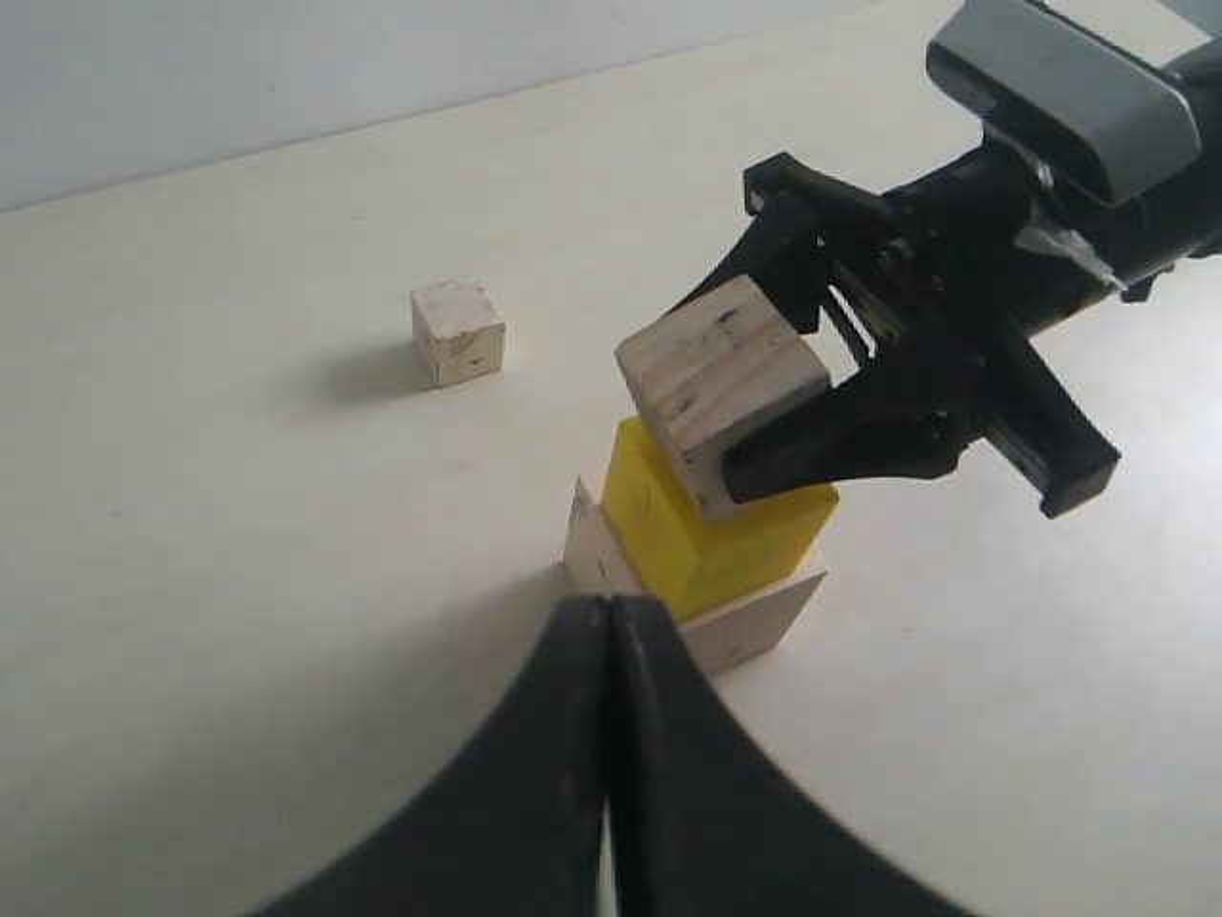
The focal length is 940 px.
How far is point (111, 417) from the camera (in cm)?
48.0
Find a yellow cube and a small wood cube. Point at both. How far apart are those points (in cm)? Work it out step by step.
Yellow cube: pixel (697, 564), depth ~ 32.1 cm
Small wood cube: pixel (455, 323), depth ~ 49.2 cm
Offset in the image plane ~ 14.8 cm
Depth offset = 49.2 - 32.1 = 17.1 cm
Distance = sqrt(offset in the image plane**2 + depth offset**2) = sqrt(14.8**2 + 17.1**2) = 22.6 cm
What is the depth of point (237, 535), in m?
0.449
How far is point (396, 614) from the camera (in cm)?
43.5
